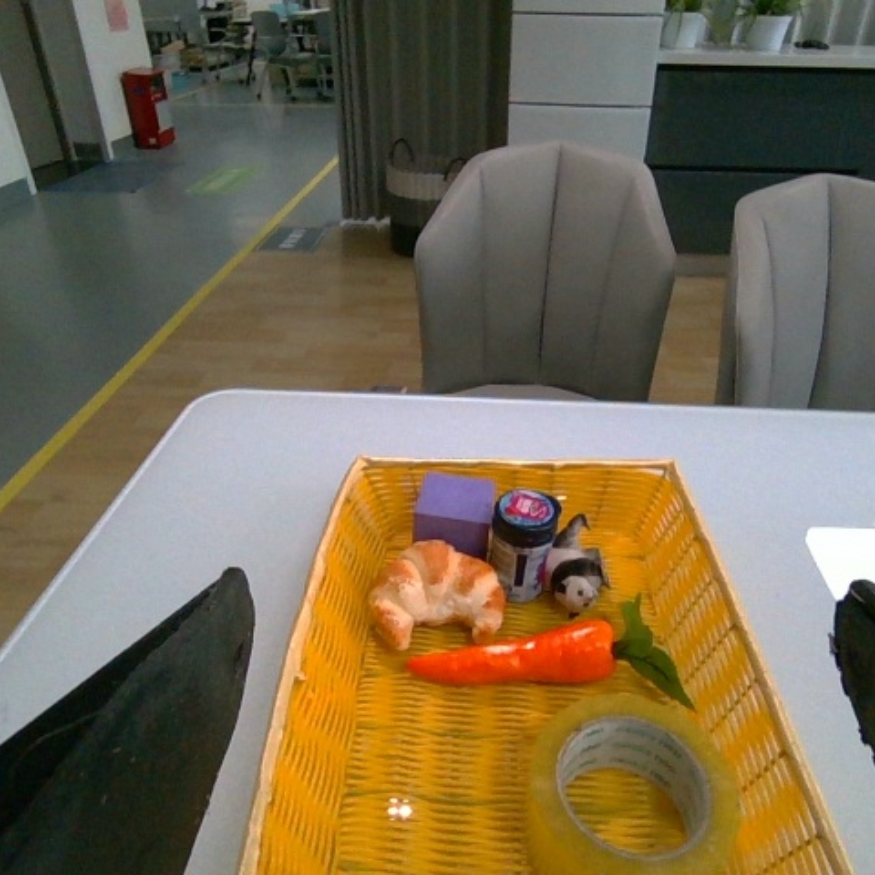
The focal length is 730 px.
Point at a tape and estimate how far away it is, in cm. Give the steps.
Position in the image: (631, 733)
Edge pixels: (531, 784), (735, 784)
Apparent size = 735 − 531 = 204 px
Actual size ≈ 10.9 cm
Distance from the camera = focal length × actual size ÷ apparent size = 730 × 10.9 ÷ 204 = 39.0 cm
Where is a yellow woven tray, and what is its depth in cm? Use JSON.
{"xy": [392, 773], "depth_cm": 43.4}
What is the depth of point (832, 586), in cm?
59.3
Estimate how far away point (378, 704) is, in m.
0.476
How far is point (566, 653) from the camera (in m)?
0.481
